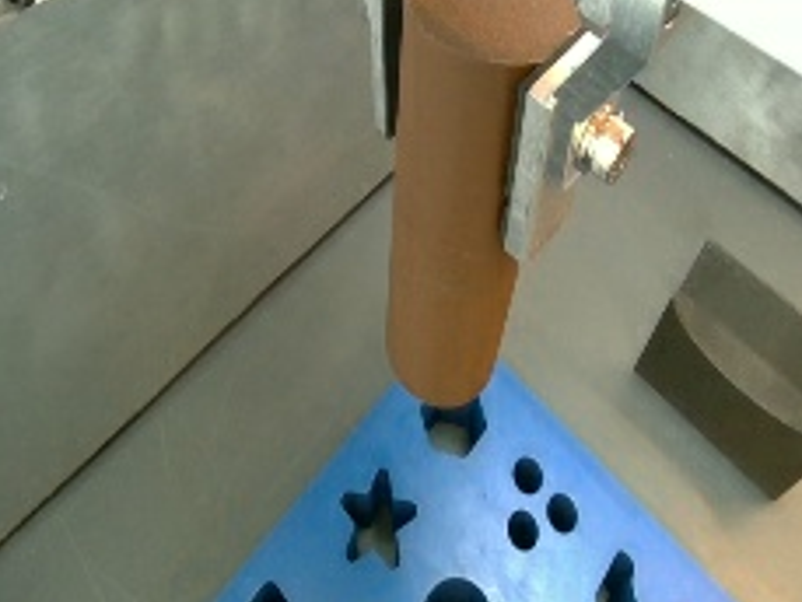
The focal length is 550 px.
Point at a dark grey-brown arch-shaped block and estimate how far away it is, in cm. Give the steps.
Location: (695, 348)
Endpoints: (702, 432), (799, 312)
Span in the image = √((799 - 702)² + (432 - 312)²) = 154 px
Physical span ≈ 11.2 cm
Distance = focal length · physical span / span in the image = 550 · 11.2 / 154 = 40.0 cm
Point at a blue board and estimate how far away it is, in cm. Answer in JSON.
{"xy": [579, 600], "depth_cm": 31.1}
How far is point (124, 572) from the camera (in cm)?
35.2
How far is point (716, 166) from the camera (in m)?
0.557
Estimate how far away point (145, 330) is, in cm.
39.6
